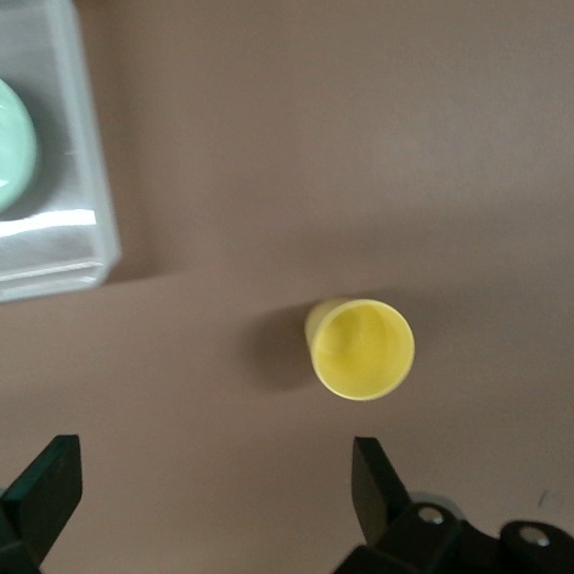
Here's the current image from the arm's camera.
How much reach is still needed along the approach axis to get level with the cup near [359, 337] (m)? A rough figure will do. Approx. 0.26 metres.
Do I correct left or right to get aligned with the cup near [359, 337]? I'd say right.
